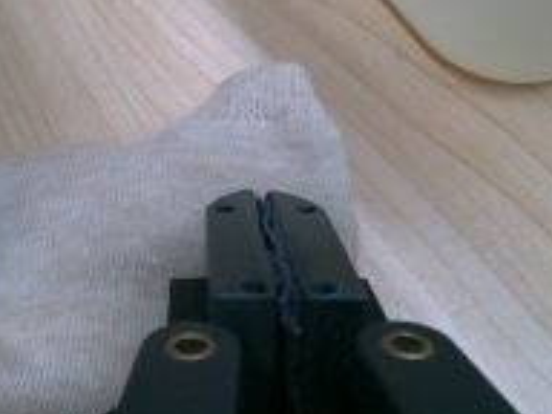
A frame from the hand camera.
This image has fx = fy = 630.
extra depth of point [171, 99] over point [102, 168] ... 0.055 m
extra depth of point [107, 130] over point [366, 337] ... 0.072 m
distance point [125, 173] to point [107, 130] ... 0.053 m
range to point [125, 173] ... 0.091 m
